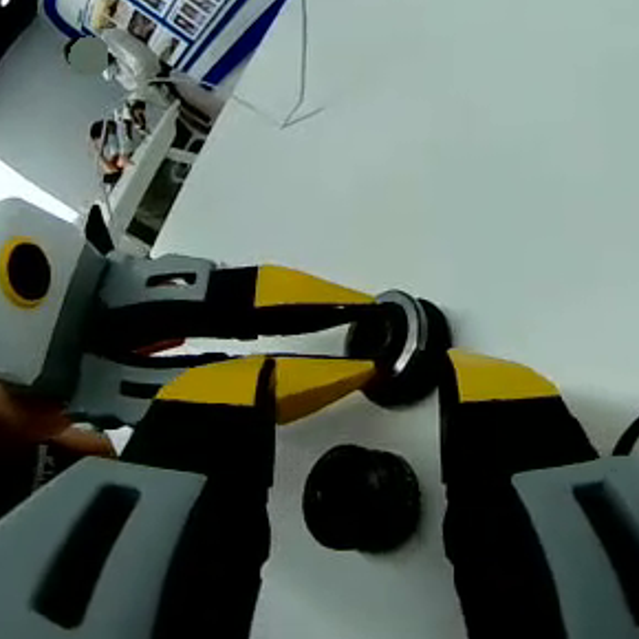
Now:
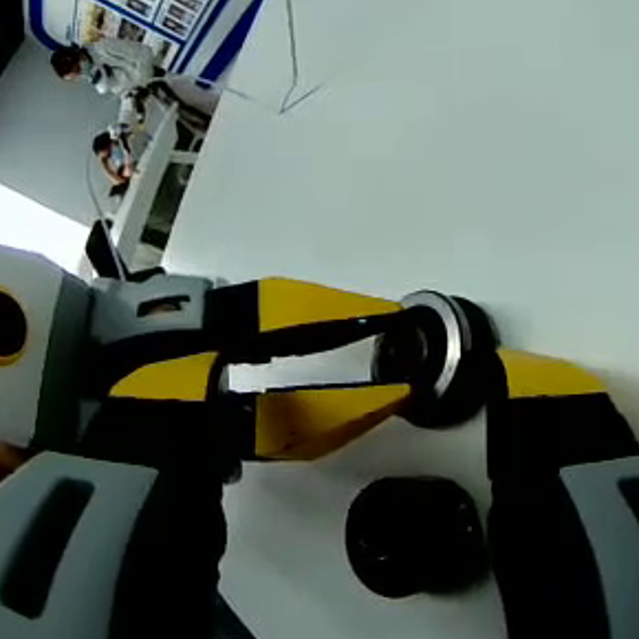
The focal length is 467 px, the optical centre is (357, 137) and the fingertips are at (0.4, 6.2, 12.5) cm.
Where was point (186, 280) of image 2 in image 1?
[193, 261]
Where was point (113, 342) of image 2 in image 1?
[120, 307]
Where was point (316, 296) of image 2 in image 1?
[304, 284]
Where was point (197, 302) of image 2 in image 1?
[202, 280]
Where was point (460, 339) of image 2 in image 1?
[418, 332]
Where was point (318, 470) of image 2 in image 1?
[288, 432]
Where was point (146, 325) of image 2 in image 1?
[154, 294]
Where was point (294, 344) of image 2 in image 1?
[281, 327]
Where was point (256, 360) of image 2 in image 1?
[247, 337]
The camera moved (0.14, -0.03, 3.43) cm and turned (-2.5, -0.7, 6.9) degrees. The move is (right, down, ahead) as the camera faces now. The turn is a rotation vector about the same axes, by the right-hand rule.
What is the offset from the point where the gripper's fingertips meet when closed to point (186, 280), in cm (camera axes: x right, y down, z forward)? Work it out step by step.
Same point in image 1: (193, 261)
Lens distortion: too large to triangulate
Estimated depth ≈ 16.0 cm
Right of the camera ≈ -6.4 cm
Down from the camera ≈ 5.3 cm
From the fingertips = (right, down, depth) − fingertips = (-6.4, 5.3, 16.0) − (0.4, 6.2, 12.5) = (-6.8, -0.9, 3.5) cm
If I closed now, would that point be between the fingertips? no
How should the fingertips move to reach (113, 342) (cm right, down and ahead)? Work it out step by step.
Same point in image 1: (120, 307)
Lens distortion: too large to triangulate
Estimated depth ≈ 14.0 cm
Right of the camera ≈ -8.8 cm
Down from the camera ≈ 7.4 cm
From the fingertips = (right, down, depth) − fingertips = (-8.8, 7.4, 14.0) − (0.4, 6.2, 12.5) = (-9.2, 1.2, 1.5) cm
If I closed now, would that point be between the fingertips? no
